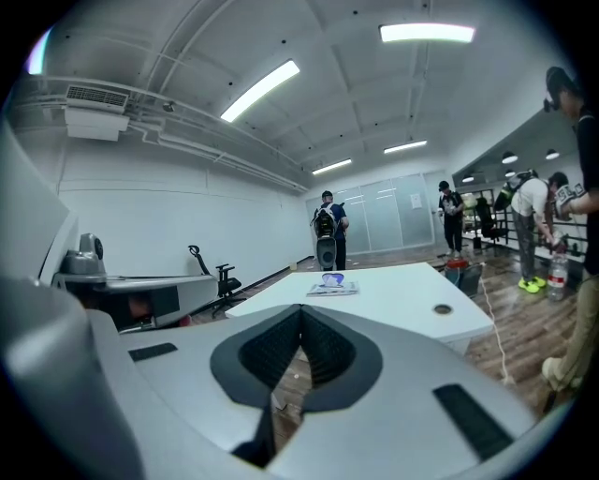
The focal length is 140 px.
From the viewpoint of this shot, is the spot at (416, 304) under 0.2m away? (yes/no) No.
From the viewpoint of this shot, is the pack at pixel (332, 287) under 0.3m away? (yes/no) No.
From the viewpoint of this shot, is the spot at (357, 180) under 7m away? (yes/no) Yes.
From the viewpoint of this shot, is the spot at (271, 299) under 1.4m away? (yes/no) Yes.
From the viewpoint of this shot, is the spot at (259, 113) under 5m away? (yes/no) Yes.
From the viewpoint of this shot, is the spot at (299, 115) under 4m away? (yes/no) Yes.
